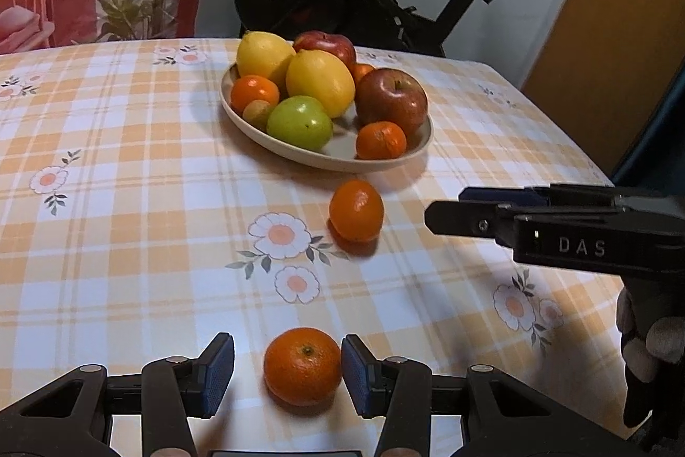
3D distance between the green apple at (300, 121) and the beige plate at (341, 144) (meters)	0.063
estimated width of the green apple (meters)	0.047
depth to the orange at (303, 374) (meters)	0.165
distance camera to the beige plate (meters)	0.321
